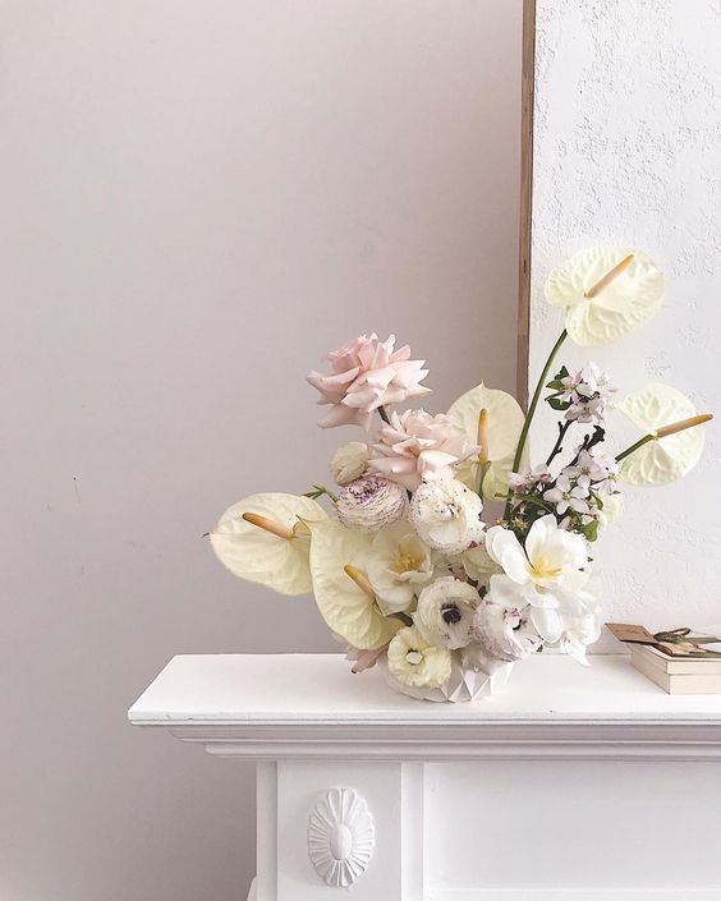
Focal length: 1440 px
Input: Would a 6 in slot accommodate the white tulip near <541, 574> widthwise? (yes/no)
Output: Yes
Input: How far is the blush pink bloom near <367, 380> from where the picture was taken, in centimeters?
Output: 121.5 cm
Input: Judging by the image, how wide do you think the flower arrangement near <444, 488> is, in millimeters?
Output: 401 mm
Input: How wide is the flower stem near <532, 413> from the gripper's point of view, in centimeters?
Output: 0.5 cm
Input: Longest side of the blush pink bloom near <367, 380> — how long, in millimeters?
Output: 97 mm
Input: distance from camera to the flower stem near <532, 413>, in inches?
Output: 51.0 in
